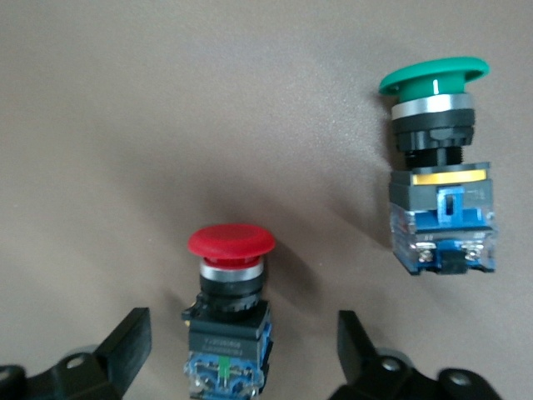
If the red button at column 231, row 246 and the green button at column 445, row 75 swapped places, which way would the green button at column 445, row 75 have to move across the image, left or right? left
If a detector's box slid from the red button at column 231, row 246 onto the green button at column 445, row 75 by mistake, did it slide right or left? right
